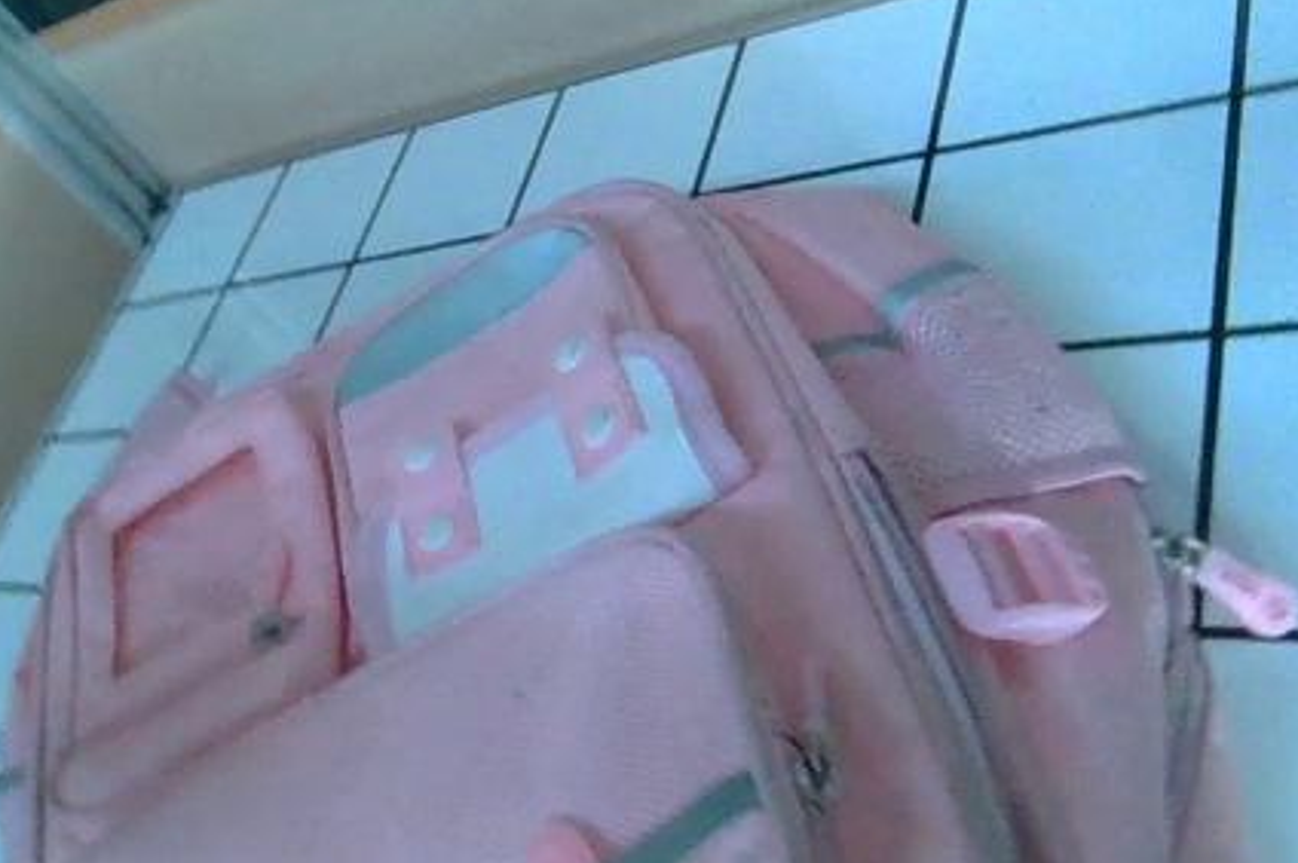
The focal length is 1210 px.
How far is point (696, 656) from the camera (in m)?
0.26
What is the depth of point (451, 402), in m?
0.40
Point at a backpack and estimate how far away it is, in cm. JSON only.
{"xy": [509, 705], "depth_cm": 29.2}
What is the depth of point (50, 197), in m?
0.82
